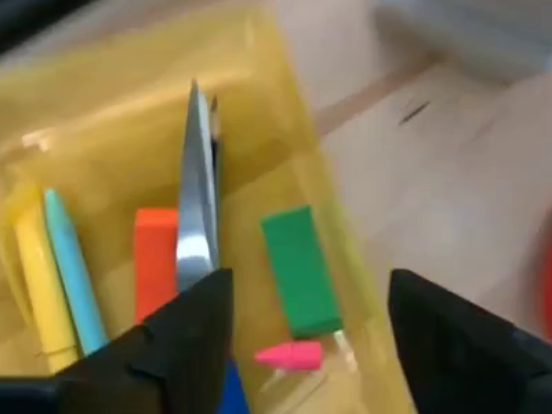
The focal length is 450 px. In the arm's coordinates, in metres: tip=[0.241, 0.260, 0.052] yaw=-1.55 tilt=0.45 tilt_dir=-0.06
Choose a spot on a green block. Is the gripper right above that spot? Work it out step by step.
Green block: pixel (297, 268)
Spot straight below the gripper: (300, 280)
Offset right in the image: about -0.002 m
Offset up in the image: about 0.004 m
Image right, in the arm's axes = (cos(yaw), sin(yaw)) = (cos(-1.55), sin(-1.55)) = (0.021, -1.000)
Image up, in the arm's axes = (-sin(yaw), cos(yaw)) = (1.000, 0.021)
Move = offset right * image right + offset up * image up = -0.002 * (0.021, -1.000) + 0.004 * (1.000, 0.021) = (0.004, 0.002) m
New position = tip + move = (0.241, 0.260) + (0.004, 0.002) = (0.245, 0.262) m
Distance to move = sqrt(0.004^2 + 0.002^2) = 0.004 m
Lined up (within 0.02 m)? 0.004 < 0.02, so yes
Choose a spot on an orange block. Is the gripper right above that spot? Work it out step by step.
Orange block: pixel (155, 260)
Spot straight below the gripper: (300, 280)
Offset right in the image: about -0.053 m
Offset up in the image: about 0.007 m
Image right, in the arm's axes = (cos(yaw), sin(yaw)) = (cos(-1.55), sin(-1.55)) = (0.021, -1.000)
Image up, in the arm's axes = (-sin(yaw), cos(yaw)) = (1.000, 0.021)
Move = offset right * image right + offset up * image up = -0.053 * (0.021, -1.000) + 0.007 * (1.000, 0.021) = (0.006, 0.053) m
New position = tip + move = (0.241, 0.260) + (0.006, 0.053) = (0.247, 0.313) m
Distance to move = sqrt(0.006^2 + 0.053^2) = 0.053 m
Lined up (within 0.02 m)? 0.053 >= 0.02, so no
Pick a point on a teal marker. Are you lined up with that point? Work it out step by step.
Teal marker: pixel (75, 272)
Spot straight below the gripper: (300, 280)
Offset right in the image: about -0.081 m
Offset up in the image: about 0.003 m
Image right, in the arm's axes = (cos(yaw), sin(yaw)) = (cos(-1.55), sin(-1.55)) = (0.021, -1.000)
Image up, in the arm's axes = (-sin(yaw), cos(yaw)) = (1.000, 0.021)
Move = offset right * image right + offset up * image up = -0.081 * (0.021, -1.000) + 0.003 * (1.000, 0.021) = (0.001, 0.081) m
New position = tip + move = (0.241, 0.260) + (0.001, 0.081) = (0.242, 0.341) m
Distance to move = sqrt(0.001^2 + 0.081^2) = 0.081 m
Lined up (within 0.02 m)? 0.081 >= 0.02, so no
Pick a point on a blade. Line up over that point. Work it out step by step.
Blade: pixel (199, 243)
Spot straight below the gripper: (300, 280)
Offset right in the image: about -0.036 m
Offset up in the image: about 0.013 m
Image right, in the arm's axes = (cos(yaw), sin(yaw)) = (cos(-1.55), sin(-1.55)) = (0.021, -1.000)
Image up, in the arm's axes = (-sin(yaw), cos(yaw)) = (1.000, 0.021)
Move = offset right * image right + offset up * image up = -0.036 * (0.021, -1.000) + 0.013 * (1.000, 0.021) = (0.012, 0.036) m
New position = tip + move = (0.241, 0.260) + (0.012, 0.036) = (0.253, 0.296) m
Distance to move = sqrt(0.012^2 + 0.036^2) = 0.038 m
Lined up already (within 0.02 m)? 0.038 >= 0.02, so no
